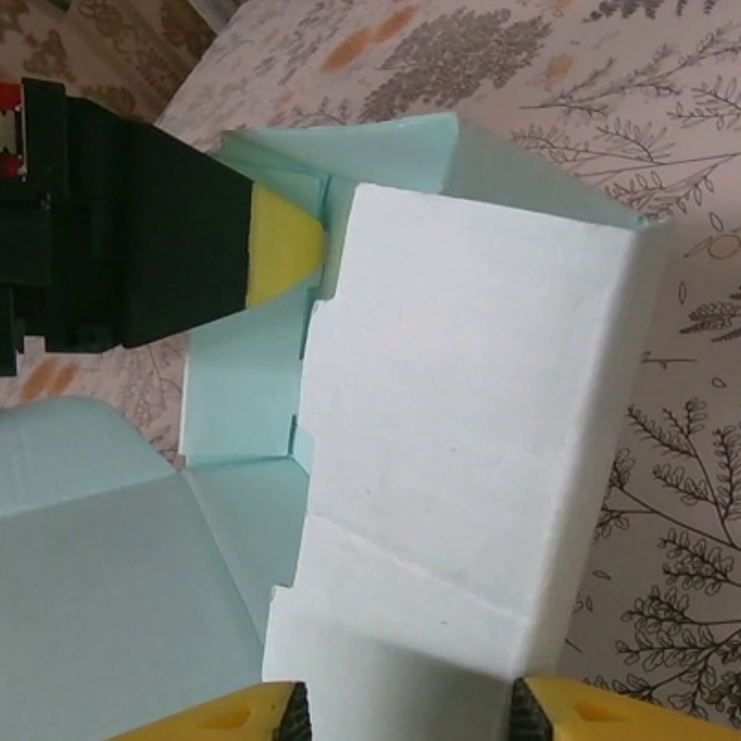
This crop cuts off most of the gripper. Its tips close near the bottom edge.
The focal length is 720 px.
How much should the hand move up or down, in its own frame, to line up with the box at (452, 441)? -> 1.3 in up
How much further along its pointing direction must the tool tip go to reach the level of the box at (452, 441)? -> Approximately 0.6 in
